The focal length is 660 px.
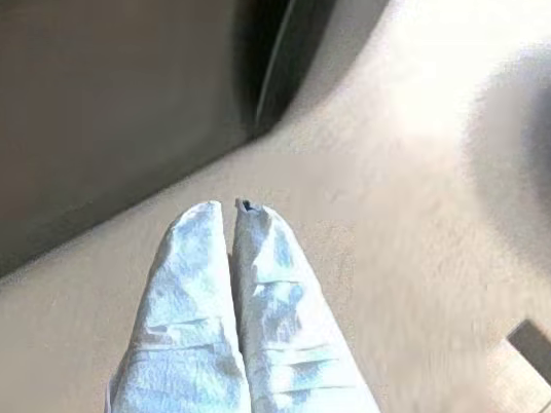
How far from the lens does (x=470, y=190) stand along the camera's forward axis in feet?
1.587

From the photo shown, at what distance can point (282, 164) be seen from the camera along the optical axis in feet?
1.488

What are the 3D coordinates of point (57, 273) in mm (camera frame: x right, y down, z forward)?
(-132, 41, 387)

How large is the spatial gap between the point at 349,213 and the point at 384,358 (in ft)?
0.317

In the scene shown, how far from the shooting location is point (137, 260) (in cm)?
40.2

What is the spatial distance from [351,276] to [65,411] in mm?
197

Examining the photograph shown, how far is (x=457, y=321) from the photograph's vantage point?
1.461 feet

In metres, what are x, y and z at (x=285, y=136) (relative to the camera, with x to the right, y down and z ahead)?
(0.005, -0.047, 0.461)

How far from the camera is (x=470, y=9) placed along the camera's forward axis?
54.2 cm

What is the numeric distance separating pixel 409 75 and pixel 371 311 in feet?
0.585

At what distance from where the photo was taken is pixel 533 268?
474 millimetres

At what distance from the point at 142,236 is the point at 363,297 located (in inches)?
5.73

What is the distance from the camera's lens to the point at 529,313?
0.461 metres

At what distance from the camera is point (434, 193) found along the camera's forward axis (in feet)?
1.559

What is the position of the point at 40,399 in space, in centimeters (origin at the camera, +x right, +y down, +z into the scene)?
(-13.4, 11.1, 35.9)

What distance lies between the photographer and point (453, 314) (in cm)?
44.6

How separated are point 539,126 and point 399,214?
13.3 cm
